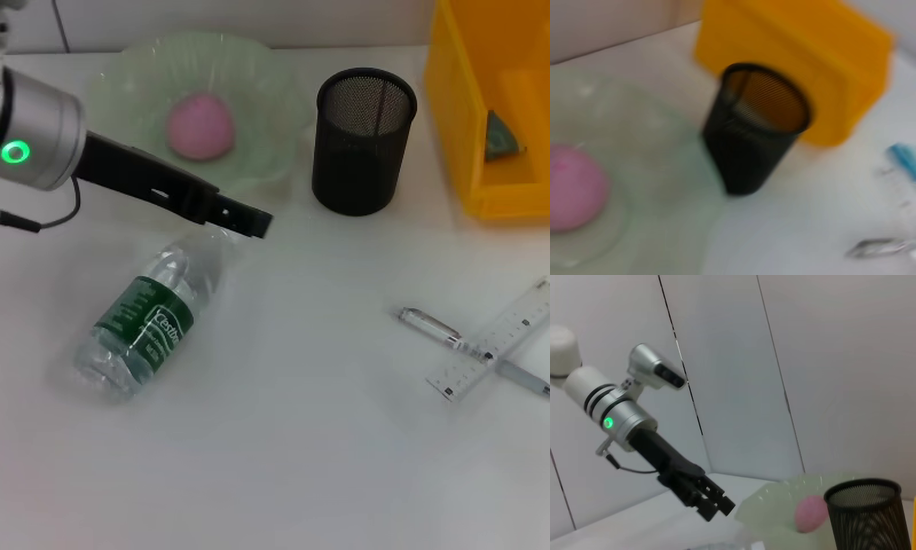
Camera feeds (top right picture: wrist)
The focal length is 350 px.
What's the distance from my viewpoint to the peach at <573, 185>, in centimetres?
25.7 cm.
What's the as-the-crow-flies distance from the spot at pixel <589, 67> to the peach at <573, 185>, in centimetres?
Close to 18.2 cm.
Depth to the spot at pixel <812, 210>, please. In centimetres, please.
Estimated at 37.6 cm.
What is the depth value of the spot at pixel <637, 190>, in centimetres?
Its depth is about 30.6 cm.
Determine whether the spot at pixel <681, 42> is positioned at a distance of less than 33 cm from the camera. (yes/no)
No.
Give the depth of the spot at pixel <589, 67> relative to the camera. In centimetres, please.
Around 39.2 cm.
